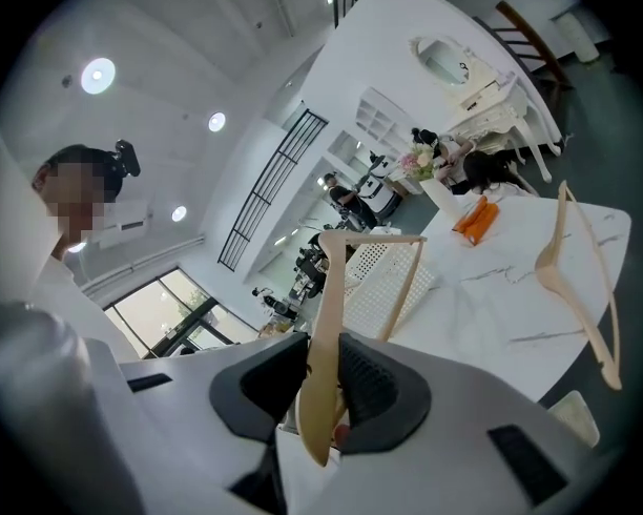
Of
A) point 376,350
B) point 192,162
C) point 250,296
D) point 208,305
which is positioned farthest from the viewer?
point 250,296

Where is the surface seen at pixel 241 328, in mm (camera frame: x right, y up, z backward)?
(-2619, -2310, -4635)

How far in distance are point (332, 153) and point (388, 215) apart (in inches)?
94.21

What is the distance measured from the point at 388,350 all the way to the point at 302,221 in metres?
5.46

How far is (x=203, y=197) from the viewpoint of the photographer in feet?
14.30

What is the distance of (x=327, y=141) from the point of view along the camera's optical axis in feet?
12.73

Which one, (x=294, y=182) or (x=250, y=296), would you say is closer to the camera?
(x=294, y=182)

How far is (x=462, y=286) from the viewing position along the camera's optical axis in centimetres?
34.7

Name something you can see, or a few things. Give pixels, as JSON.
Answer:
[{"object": "held hanger", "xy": [326, 331]}]

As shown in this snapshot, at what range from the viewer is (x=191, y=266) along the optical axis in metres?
4.61

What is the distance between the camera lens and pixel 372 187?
3444 millimetres

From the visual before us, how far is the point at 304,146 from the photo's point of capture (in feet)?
13.28

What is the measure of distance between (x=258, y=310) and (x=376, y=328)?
5.46 meters

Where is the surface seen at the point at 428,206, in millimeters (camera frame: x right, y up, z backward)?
(1696, 812, -2188)

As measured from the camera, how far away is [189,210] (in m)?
4.23

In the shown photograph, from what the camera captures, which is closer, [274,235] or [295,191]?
[295,191]

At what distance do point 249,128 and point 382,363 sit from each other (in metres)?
5.92

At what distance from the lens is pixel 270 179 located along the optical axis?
14.331 ft
